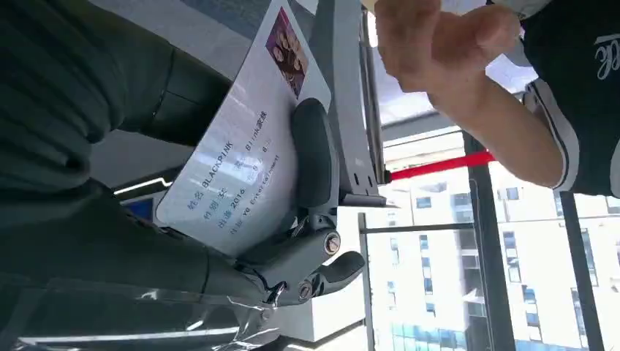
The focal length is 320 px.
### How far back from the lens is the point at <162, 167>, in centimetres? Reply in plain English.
The point at <162, 167> sits 478.2 centimetres from the camera.

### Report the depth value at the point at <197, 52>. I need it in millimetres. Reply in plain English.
From where the picture was taken, the point at <197, 52> is about 1925 millimetres away.

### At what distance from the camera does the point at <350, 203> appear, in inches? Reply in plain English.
The distance between the lens and the point at <350, 203> is 43.3 inches.

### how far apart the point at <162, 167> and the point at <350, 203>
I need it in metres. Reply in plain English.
distance from the point at <162, 167> to the point at <350, 203> is roughly 4.393 metres

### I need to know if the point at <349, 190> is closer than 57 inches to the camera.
Yes.

